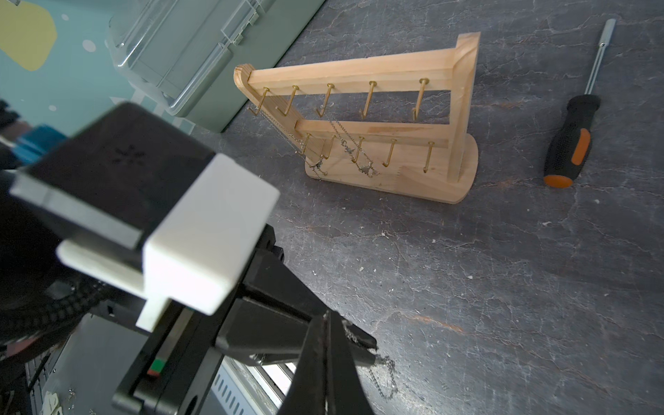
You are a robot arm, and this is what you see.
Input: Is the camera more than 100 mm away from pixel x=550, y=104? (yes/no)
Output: Yes.
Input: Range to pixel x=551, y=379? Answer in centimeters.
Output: 23.6 cm.
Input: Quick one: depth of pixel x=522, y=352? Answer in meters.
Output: 0.249 m.
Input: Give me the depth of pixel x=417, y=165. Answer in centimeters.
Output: 33.0 cm.
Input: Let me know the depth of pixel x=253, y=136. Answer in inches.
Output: 19.7 in.
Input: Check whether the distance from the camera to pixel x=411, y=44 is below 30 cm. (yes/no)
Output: No.
